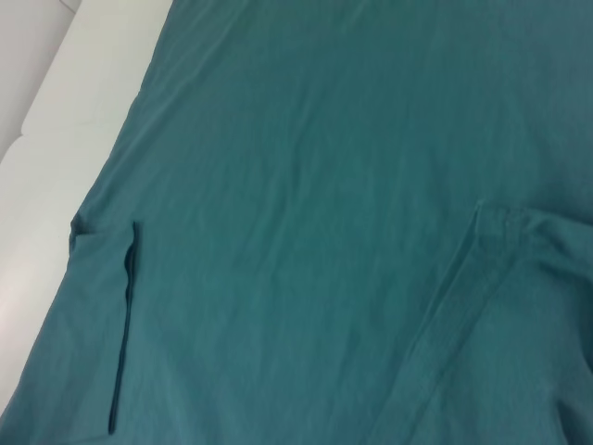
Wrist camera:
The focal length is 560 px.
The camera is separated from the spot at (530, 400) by 25.3cm.
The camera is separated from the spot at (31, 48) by 83.6cm.
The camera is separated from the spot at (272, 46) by 50.7cm.
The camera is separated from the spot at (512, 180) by 31.0cm.
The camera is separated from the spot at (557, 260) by 27.4cm.
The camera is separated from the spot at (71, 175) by 63.7cm.
